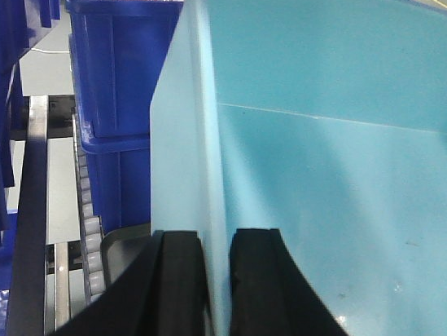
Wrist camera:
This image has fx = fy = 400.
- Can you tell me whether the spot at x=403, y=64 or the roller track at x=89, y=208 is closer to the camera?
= spot at x=403, y=64
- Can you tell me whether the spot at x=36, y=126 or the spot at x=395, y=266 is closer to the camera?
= spot at x=395, y=266
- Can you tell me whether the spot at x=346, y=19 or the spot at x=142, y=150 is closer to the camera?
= spot at x=346, y=19
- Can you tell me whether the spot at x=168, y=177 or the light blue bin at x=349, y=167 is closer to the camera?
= spot at x=168, y=177
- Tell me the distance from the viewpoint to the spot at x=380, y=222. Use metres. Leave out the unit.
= 0.256
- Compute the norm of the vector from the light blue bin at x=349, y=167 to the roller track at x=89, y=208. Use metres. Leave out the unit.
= 0.510
